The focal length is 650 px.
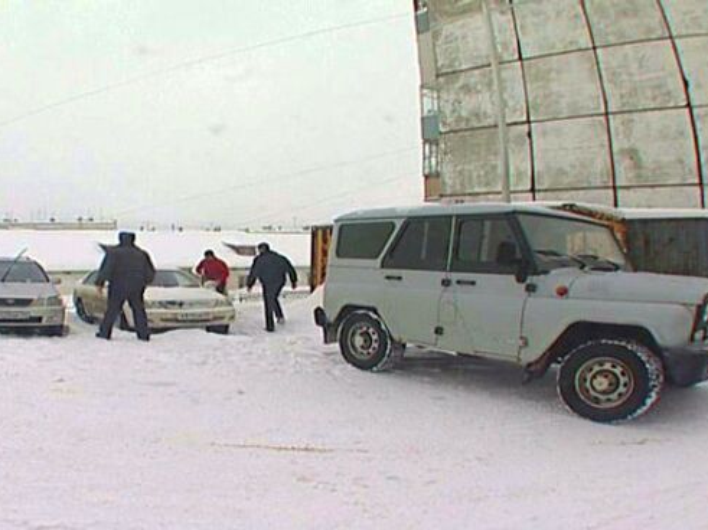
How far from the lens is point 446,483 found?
4.28 m

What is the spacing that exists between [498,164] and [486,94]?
2.85 meters

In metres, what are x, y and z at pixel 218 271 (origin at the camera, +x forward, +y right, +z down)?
(14.41, -3.05, 0.15)

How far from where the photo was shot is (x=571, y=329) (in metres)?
6.13

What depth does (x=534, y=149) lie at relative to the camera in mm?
24891

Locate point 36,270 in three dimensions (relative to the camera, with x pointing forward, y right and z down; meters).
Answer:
(11.67, -5.85, 0.09)

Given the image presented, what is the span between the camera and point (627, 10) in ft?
79.1

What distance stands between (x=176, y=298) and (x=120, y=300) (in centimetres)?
154

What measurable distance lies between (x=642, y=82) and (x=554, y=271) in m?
20.1

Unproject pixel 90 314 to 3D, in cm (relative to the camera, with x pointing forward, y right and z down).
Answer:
(1234, -513, 97)

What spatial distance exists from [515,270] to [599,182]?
63.3 feet

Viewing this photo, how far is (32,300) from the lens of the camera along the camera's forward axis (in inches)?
405

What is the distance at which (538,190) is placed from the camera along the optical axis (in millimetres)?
24756

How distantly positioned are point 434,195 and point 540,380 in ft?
68.4

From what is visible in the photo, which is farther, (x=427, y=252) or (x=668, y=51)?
(x=668, y=51)

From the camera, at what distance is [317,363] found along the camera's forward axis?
26.6ft

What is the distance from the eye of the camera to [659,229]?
16850 mm

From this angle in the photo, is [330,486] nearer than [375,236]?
Yes

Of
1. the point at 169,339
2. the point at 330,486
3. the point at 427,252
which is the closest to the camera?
the point at 330,486

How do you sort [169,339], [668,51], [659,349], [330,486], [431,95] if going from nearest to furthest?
[330,486]
[659,349]
[169,339]
[668,51]
[431,95]

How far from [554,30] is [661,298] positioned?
72.0 ft

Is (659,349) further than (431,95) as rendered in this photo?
No

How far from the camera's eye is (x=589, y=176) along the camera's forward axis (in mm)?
24087
